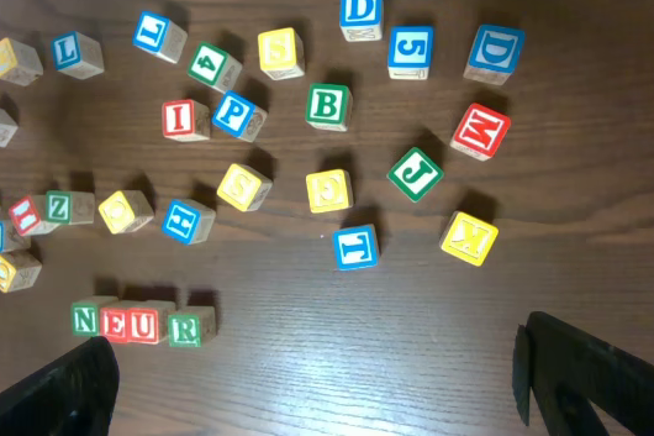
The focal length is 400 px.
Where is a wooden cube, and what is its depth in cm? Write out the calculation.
Position in the image: (127, 211)
Edge pixels: (105, 221), (148, 200)
Size in pixels = sqrt((148 - 105)**2 + (221 - 200)**2) = 48 px
Real size ~ 4.2 cm
Depth = focal length * real size / size in pixels = 400 * 4.2 / 48 = 35.0 cm
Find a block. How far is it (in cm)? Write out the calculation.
Position in the image: (470, 234)
Edge pixels: (449, 228), (489, 249)
Size in pixels = sqrt((489 - 449)**2 + (249 - 228)**2) = 45 px
Real size ~ 3.1 cm
Depth = focal length * real size / size in pixels = 400 * 3.1 / 45 = 27.6 cm
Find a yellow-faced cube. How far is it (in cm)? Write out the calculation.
Position in the image: (330, 194)
Edge pixels: (309, 194), (349, 187)
Size in pixels = sqrt((349 - 309)**2 + (194 - 187)**2) = 41 px
Real size ~ 3.2 cm
Depth = focal length * real size / size in pixels = 400 * 3.2 / 41 = 31.2 cm
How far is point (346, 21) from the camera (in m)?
0.302
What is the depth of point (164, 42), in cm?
34.4
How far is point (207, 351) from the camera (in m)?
0.373
